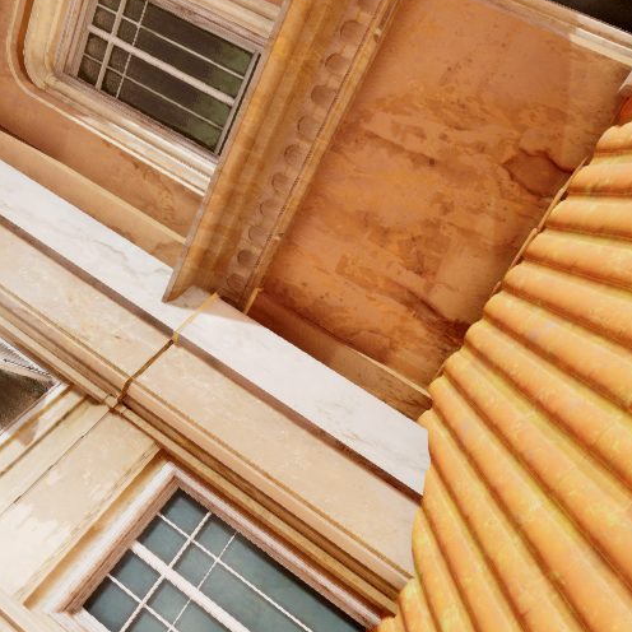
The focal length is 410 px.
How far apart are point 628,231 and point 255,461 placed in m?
2.78

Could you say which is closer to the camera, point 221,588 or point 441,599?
point 441,599

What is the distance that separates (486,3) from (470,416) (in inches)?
119

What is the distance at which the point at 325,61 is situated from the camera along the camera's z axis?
11.1ft

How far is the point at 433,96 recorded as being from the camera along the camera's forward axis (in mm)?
3352

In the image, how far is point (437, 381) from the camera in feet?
11.5

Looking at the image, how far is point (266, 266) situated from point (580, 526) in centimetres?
293

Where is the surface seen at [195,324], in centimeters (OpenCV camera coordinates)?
(-103, 8, 345)

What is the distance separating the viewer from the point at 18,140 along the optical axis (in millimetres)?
4200

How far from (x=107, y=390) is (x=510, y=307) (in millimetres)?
3200

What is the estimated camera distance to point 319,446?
3.10 meters

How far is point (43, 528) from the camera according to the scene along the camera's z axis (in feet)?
8.45

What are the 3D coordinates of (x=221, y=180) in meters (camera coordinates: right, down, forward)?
(-0.76, -1.06, 3.30)

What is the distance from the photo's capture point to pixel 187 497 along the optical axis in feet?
10.2

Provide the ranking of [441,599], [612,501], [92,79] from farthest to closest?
[92,79] > [441,599] > [612,501]

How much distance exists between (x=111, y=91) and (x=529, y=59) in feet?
13.2

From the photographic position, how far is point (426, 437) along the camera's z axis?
10.6 ft

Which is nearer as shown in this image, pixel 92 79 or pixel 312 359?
pixel 312 359

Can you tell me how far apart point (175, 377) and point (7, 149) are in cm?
310

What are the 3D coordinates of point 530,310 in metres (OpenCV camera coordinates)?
(1.49, -0.03, 2.89)

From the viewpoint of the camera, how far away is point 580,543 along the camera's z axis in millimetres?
1835

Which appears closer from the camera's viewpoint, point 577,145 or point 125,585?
point 125,585

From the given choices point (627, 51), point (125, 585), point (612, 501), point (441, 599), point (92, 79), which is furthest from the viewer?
point (92, 79)
